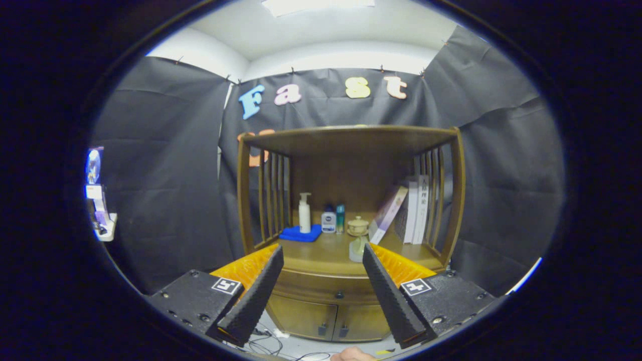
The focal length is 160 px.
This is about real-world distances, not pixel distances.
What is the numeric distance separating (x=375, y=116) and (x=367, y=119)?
6.8 cm

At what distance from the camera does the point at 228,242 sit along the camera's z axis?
1092 mm

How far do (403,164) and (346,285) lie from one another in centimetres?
55.0

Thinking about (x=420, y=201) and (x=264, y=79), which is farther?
(x=264, y=79)

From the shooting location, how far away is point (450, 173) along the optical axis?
86.8 cm

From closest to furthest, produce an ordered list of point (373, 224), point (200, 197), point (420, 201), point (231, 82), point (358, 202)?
point (420, 201), point (373, 224), point (358, 202), point (200, 197), point (231, 82)

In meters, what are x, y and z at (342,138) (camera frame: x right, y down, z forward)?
(0.042, -0.143, 0.401)

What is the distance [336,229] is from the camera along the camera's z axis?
2.173 feet

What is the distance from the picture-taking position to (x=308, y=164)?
697 mm

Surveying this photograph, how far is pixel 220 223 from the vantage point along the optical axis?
1049 mm

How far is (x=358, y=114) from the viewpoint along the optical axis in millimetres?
1029

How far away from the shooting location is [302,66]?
1134 millimetres

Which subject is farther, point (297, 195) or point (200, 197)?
point (200, 197)

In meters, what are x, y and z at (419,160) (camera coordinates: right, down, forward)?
(0.363, -0.118, 0.559)

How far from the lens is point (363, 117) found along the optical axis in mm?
1027

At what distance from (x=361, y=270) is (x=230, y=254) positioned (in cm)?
121.0

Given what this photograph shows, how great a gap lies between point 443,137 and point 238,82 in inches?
70.41

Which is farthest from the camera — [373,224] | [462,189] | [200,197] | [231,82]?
[231,82]

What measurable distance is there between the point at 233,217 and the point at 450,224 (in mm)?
1289

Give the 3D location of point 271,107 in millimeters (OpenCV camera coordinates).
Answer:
(-429, -722, 1099)

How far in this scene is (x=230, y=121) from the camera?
1091 mm

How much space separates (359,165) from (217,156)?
3.617 ft

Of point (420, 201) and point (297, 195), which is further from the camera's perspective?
point (297, 195)
